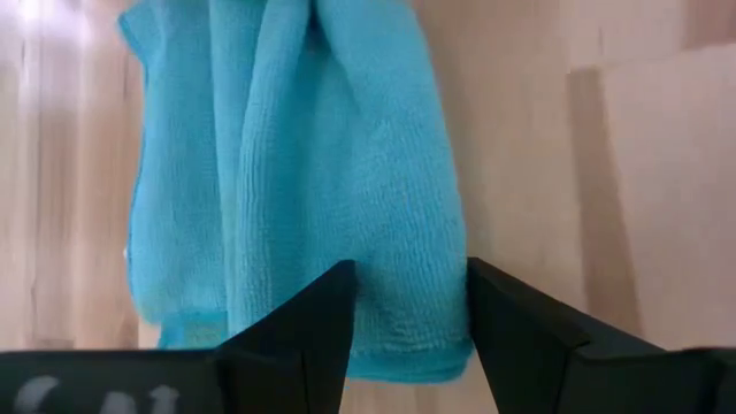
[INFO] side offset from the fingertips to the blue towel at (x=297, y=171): 35mm to the left
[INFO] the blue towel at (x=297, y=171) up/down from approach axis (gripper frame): 25mm up
